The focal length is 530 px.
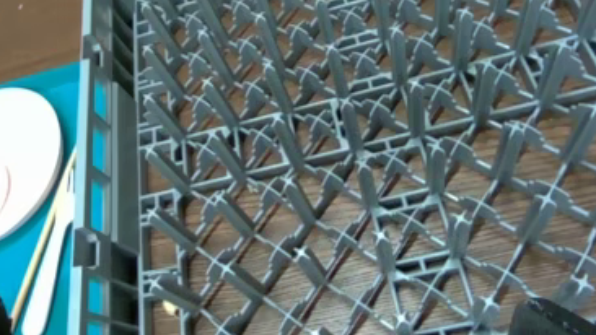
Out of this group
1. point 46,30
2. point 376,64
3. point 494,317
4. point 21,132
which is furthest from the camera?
point 46,30

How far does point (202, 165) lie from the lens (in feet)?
1.580

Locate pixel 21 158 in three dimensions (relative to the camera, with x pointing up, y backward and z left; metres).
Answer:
(0.009, -0.538, 0.292)

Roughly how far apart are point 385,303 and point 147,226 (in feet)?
0.718

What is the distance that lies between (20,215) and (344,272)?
0.320 m

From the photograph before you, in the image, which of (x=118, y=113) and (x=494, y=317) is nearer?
(x=494, y=317)

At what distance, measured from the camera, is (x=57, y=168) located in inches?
20.58

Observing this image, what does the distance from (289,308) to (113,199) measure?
0.171 metres

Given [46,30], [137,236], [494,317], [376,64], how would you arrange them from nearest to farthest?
[494,317], [137,236], [376,64], [46,30]

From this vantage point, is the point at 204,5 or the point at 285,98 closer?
the point at 285,98

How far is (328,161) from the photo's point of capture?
0.470 metres

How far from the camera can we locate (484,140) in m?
0.450

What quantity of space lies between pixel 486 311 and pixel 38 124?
46.4 cm

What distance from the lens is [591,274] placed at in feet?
1.264

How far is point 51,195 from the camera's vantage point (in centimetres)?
52.3

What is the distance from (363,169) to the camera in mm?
413

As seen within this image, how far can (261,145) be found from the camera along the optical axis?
0.475 metres

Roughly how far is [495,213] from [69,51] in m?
0.495

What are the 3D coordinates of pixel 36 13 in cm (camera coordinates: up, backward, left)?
(19.8, -64.4, 33.7)

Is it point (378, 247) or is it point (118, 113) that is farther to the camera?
point (118, 113)

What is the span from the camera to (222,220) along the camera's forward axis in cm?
47.1

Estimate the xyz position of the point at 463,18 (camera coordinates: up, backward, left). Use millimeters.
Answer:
(118, -419, -130)

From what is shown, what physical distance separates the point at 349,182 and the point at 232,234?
0.366 ft
